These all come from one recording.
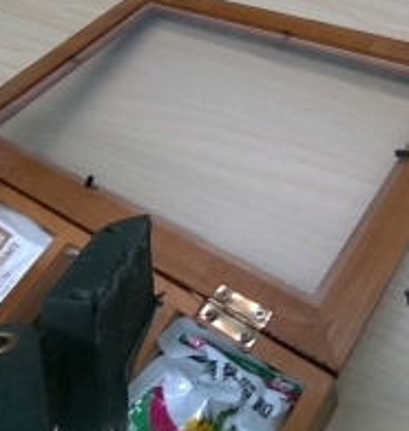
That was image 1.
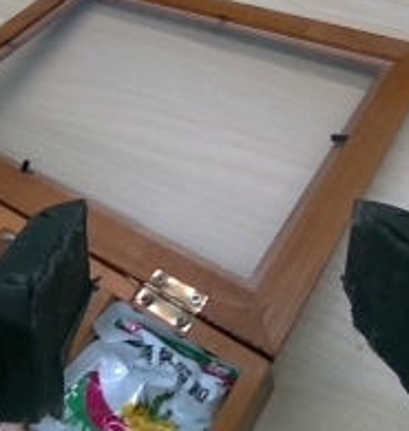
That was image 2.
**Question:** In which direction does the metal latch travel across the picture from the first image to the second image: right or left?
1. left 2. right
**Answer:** 1

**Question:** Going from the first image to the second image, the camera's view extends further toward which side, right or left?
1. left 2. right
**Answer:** 2

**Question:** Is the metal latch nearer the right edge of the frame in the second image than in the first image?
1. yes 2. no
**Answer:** 2

